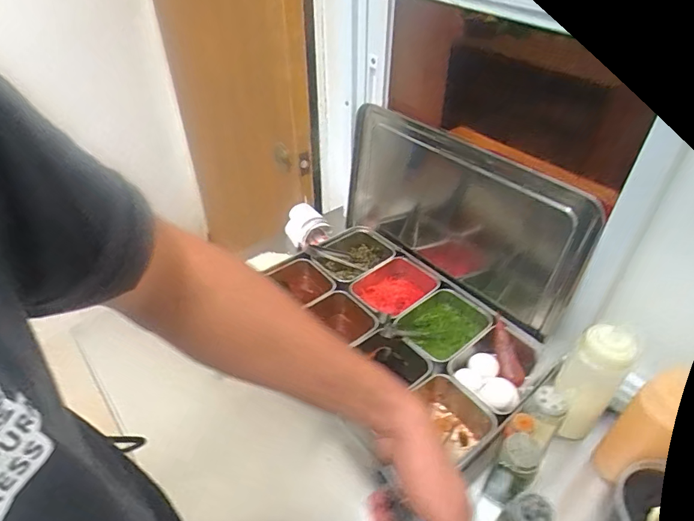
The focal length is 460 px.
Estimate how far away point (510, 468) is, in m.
0.498
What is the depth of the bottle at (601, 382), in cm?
56.1
